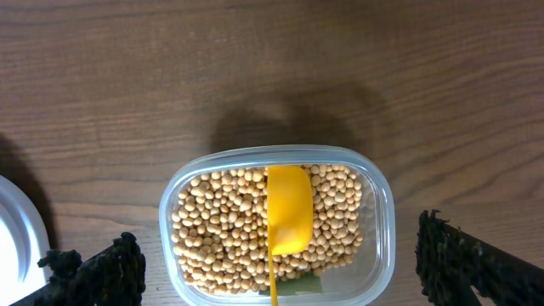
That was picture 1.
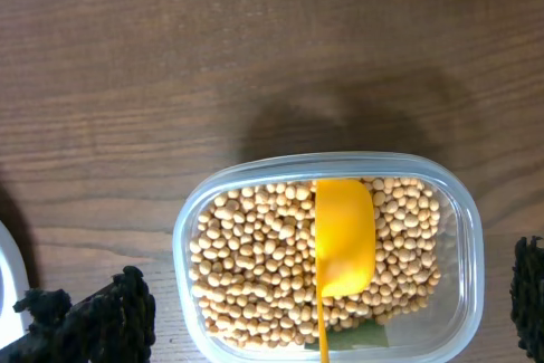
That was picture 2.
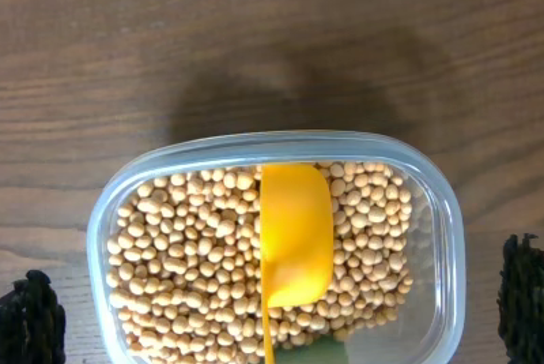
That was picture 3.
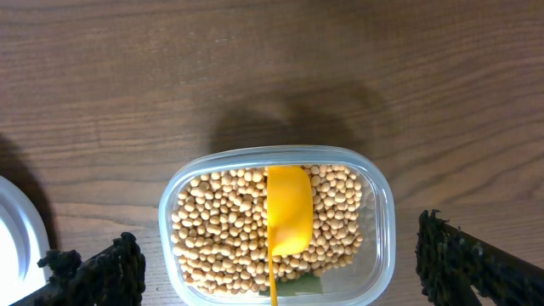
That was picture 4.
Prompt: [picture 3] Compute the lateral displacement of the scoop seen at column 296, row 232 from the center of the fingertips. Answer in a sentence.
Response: Taken left-right from the claw, the scoop seen at column 296, row 232 is located 1.4 cm right.

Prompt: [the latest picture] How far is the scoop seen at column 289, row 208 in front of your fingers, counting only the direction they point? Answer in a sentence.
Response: The axial distance from the jaws to the scoop seen at column 289, row 208 is 8.9 cm.

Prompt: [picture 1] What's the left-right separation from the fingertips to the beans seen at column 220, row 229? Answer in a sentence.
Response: In the left-right direction, the beans seen at column 220, row 229 are displaced from the claw by 3.6 cm left.

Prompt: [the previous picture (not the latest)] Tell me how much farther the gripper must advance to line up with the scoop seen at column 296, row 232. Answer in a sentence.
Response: The fingertips would draw even with the scoop seen at column 296, row 232 after a forward move of 8.9 cm.

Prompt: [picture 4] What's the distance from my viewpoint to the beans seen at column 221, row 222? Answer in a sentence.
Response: Measured from the camera, the beans seen at column 221, row 222 are 20.0 cm away.

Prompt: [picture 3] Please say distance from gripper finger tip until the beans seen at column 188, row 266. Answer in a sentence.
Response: The straight-line distance between the gripper tips and the beans seen at column 188, row 266 is 11.4 cm.

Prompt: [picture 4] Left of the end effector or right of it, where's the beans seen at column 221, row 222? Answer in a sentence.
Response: To center on the beans seen at column 221, row 222, the arm must translate left.

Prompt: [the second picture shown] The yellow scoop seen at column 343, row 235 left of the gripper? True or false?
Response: False.

